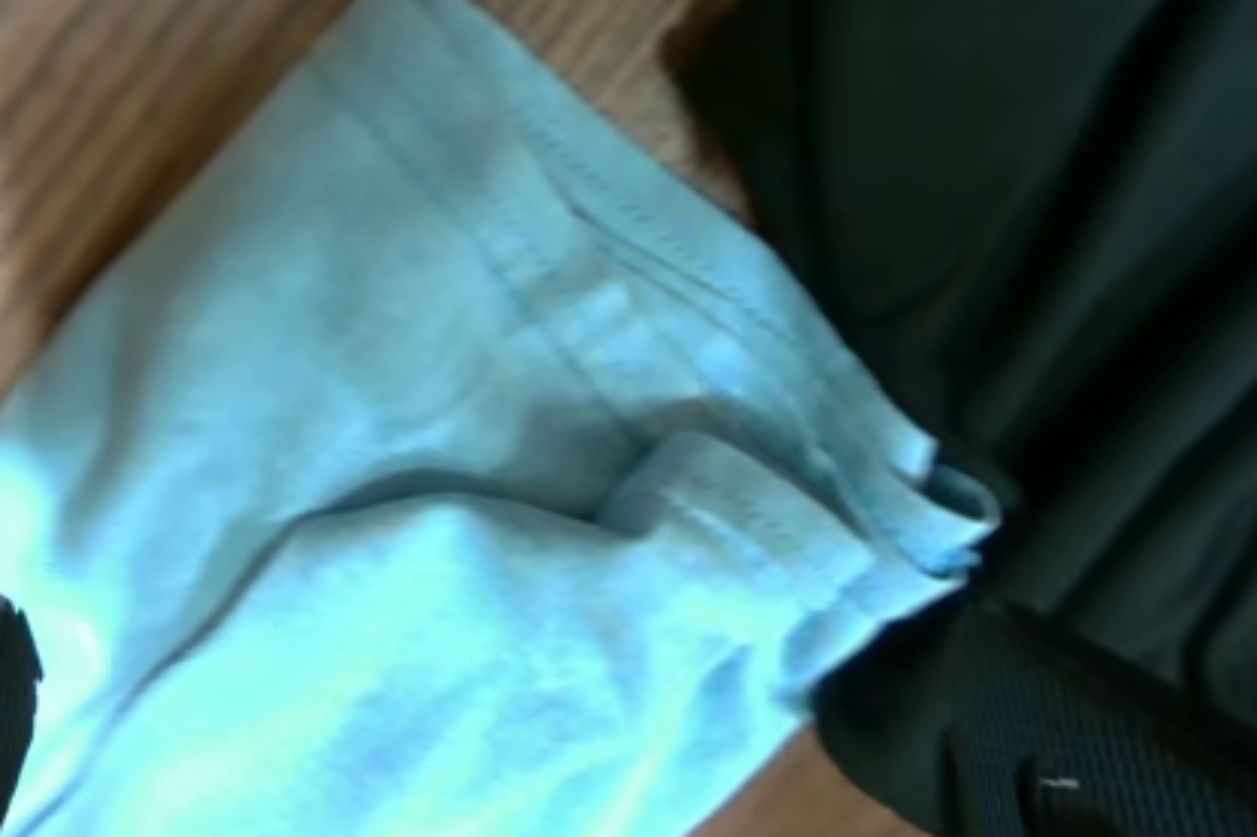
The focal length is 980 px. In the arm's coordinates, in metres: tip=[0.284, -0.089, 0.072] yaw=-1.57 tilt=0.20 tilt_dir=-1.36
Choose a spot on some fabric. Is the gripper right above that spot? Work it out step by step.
Fabric: pixel (448, 494)
Spot straight below the gripper: (404, 337)
Offset right in the image ≈ 0.007 m
Offset up in the image ≈ -0.029 m
Image right, in the arm's axes = (cos(yaw), sin(yaw)) = (cos(-1.57), sin(-1.57)) = (0.001, -1.000)
Image up, in the arm's axes = (-sin(yaw), cos(yaw)) = (1.000, 0.001)
Move = offset right × image right + offset up × image up = 0.007 × (0.001, -1.000) + (-0.029) × (1.000, 0.001) = (-0.029, -0.007) m
Goal = tip + move = (0.284, -0.089) + (-0.029, -0.007) = (0.255, -0.096) m
Length of the move = √((-0.029)² + (-0.007)²) = 0.030 m
Lined up (within 0.02 m)? 0.030 ≥ 0.02, so no
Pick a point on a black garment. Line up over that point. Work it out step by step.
Black garment: pixel (1074, 83)
Spot straight below the gripper: (404, 337)
Offset right in the image ≈ 0.101 m
Offset up in the image ≈ 0.042 m
Image right, in the arm's axes = (cos(yaw), sin(yaw)) = (cos(-1.57), sin(-1.57)) = (0.001, -1.000)
Image up, in the arm's axes = (-sin(yaw), cos(yaw)) = (1.000, 0.001)
Move = offset right × image right + offset up × image up = 0.101 × (0.001, -1.000) + 0.042 × (1.000, 0.001) = (0.042, -0.101) m
Goal = tip + move = (0.284, -0.089) + (0.042, -0.101) = (0.326, -0.190) m
Length of the move = √(0.042² + (-0.101)²) = 0.109 m
Lined up before the move (within 0.02 m)? 0.109 ≥ 0.02, so no
